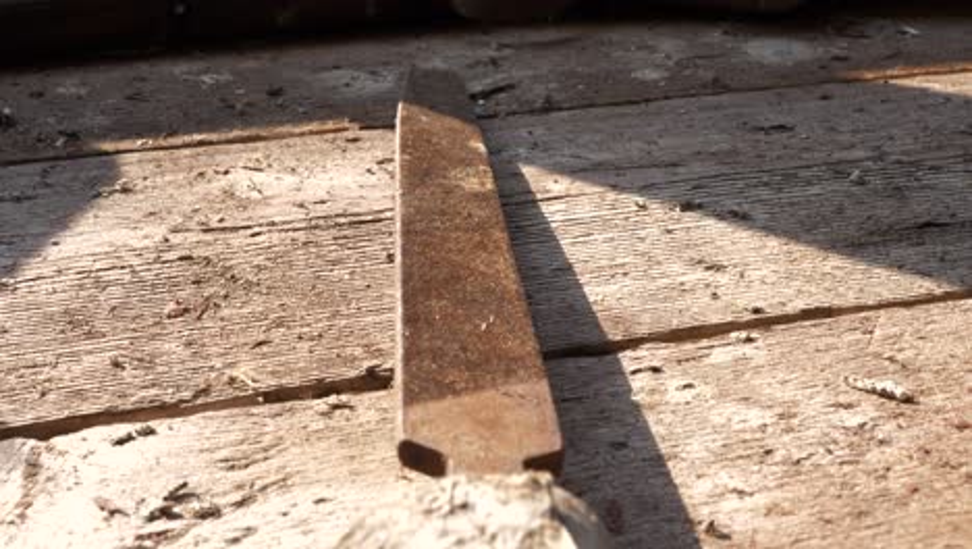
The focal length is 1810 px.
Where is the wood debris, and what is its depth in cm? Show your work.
Position in the image: (881, 389)
Endpoints: (844, 379), (914, 398)
Size in pixels = √((914 - 844)² + (398 - 379)²) = 73 px
Actual size ≈ 1.7 cm
Depth = focal length × actual size / size in pixels = 1810 × 1.7 / 73 = 42.2 cm
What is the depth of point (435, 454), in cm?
37.5
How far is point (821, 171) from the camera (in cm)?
53.3
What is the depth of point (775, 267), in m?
0.476
